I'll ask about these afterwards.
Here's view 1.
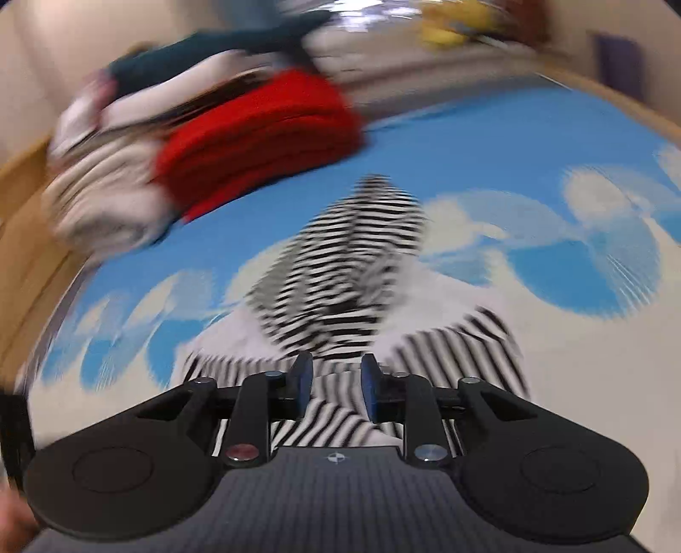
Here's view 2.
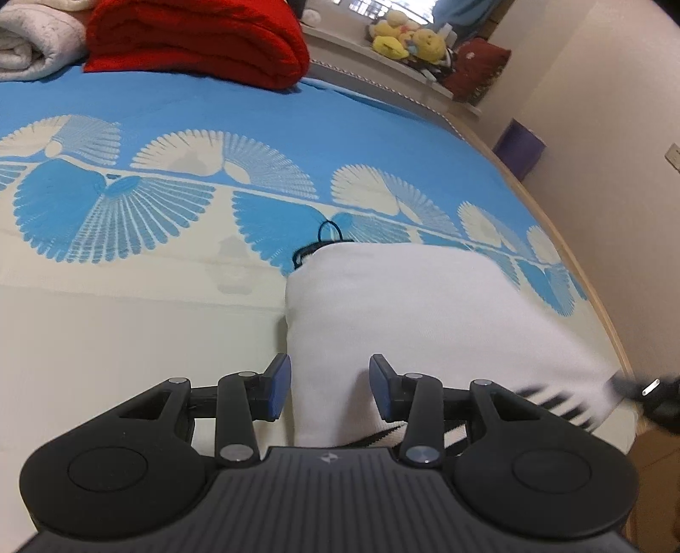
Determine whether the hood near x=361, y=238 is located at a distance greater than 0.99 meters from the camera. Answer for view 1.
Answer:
No
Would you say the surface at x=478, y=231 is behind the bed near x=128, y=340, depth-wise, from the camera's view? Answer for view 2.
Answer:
Yes
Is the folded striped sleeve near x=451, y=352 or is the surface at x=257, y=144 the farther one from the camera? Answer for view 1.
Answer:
The surface at x=257, y=144 is more distant.
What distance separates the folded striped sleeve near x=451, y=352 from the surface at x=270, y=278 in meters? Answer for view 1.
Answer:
Around 0.307 meters, point to point.
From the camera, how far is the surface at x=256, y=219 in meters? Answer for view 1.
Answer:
Around 0.718 meters.
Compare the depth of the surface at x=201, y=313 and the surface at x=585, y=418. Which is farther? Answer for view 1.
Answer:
Farther: the surface at x=201, y=313
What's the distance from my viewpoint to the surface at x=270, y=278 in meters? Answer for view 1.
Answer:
Roughly 0.499 meters from the viewpoint.
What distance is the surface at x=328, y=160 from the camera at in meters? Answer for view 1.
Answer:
About 0.789 meters from the camera.
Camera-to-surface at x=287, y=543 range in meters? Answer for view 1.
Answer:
Estimated at 0.035 meters.
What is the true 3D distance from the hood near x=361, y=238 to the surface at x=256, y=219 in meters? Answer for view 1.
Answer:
Straight line: 0.326 meters.
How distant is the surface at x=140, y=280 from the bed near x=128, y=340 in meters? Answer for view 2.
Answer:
~0.065 meters
